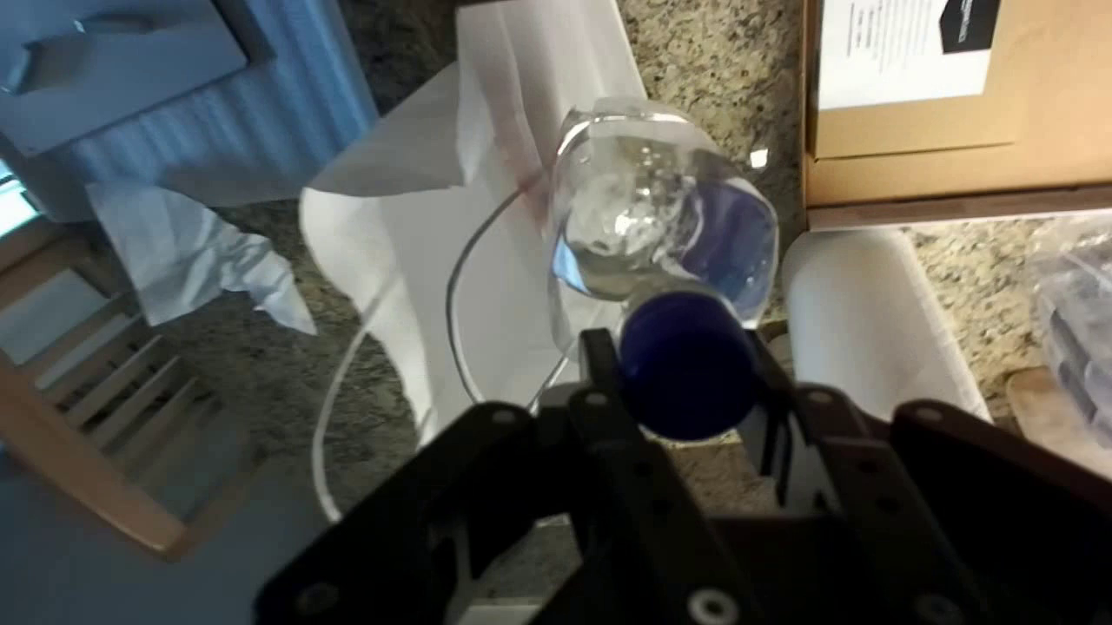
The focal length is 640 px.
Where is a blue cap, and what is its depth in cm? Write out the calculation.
Location: (687, 365)
Edges: (672, 292), (702, 440)
Span in the image = sqrt((702 - 672)^2 + (440 - 292)^2) = 151 px
Actual span ≈ 3.5 cm
Depth = focal length * actual span / span in the image = 640 * 3.5 / 151 = 14.8 cm
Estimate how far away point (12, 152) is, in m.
0.63
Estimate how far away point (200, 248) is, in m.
0.63
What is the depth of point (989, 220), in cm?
57.8
